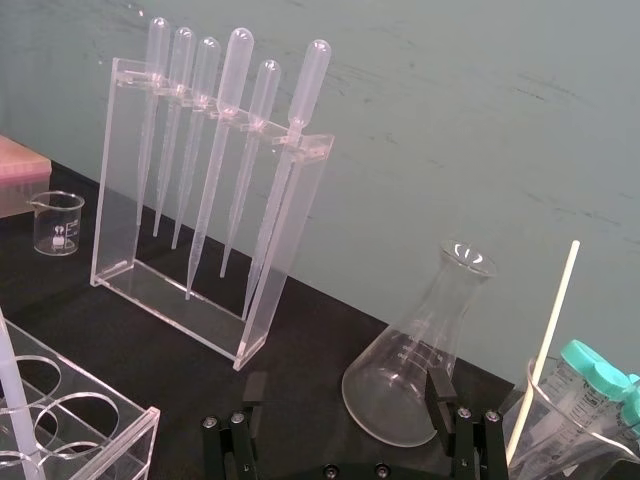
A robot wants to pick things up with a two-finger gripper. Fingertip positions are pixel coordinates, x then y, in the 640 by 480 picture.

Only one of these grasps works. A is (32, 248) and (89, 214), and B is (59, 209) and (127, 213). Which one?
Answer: A

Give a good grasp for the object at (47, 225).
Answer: [[14, 227], [95, 229]]

